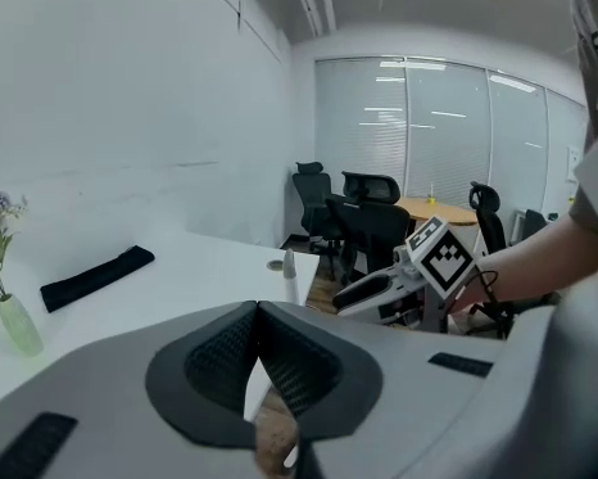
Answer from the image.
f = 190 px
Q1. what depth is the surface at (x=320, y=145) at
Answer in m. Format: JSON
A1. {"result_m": 2.17}

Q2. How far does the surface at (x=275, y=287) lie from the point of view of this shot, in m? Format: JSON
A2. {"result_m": 0.50}

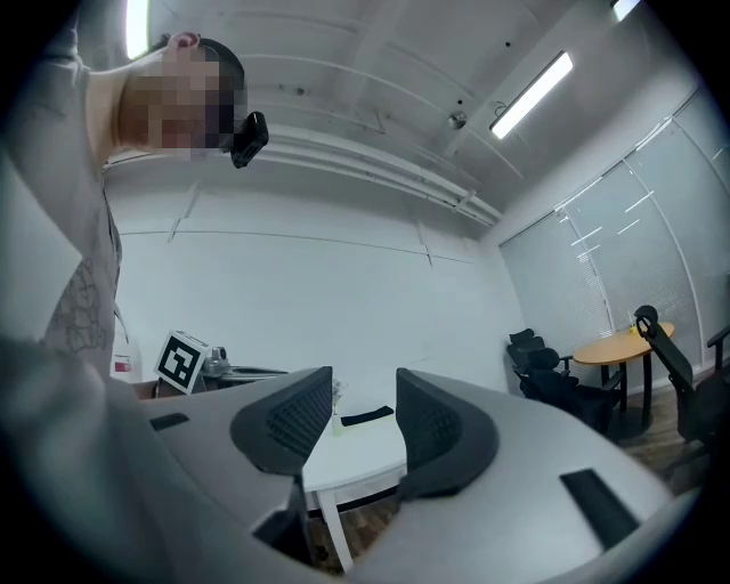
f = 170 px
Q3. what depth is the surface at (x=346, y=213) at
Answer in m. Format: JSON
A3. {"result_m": 1.62}

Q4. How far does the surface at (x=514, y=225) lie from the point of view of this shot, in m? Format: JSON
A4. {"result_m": 1.92}

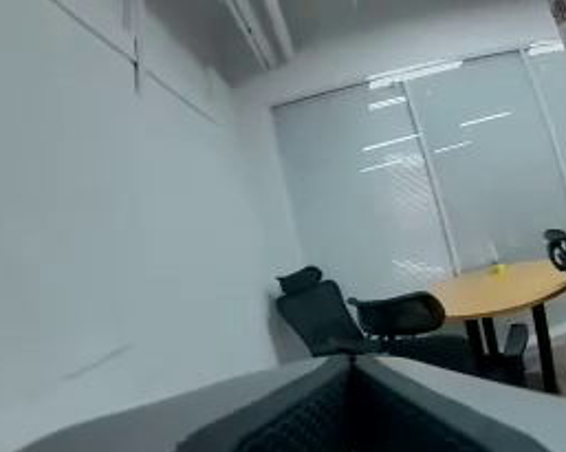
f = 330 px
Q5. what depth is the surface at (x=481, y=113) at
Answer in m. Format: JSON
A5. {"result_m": 2.15}

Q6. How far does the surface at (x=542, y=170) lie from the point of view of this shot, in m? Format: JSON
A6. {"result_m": 2.04}

